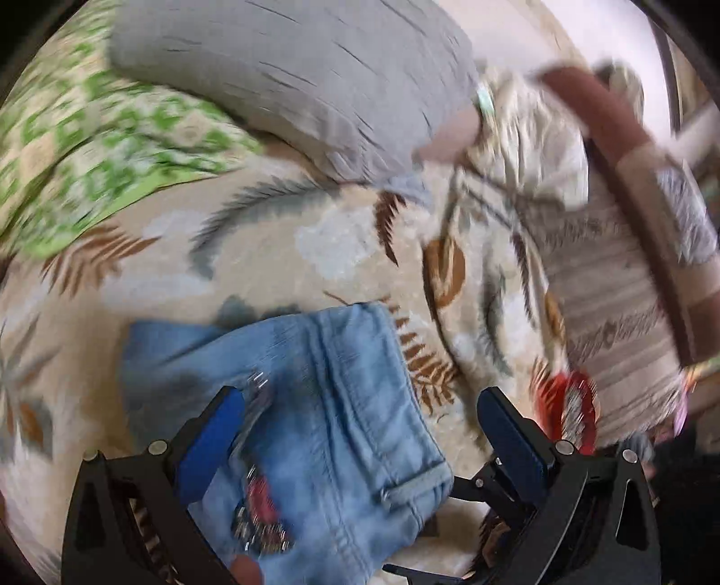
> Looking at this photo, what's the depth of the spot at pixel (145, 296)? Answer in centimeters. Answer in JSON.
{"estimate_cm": 19.4}
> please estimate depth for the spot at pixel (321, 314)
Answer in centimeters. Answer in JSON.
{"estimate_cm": 18.9}
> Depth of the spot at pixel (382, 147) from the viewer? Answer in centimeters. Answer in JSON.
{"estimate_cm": 30.5}
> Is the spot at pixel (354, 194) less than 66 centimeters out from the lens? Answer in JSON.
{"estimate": true}
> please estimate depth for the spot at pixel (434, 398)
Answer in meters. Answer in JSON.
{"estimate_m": 0.290}
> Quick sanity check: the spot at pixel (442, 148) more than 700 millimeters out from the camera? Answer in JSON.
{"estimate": false}
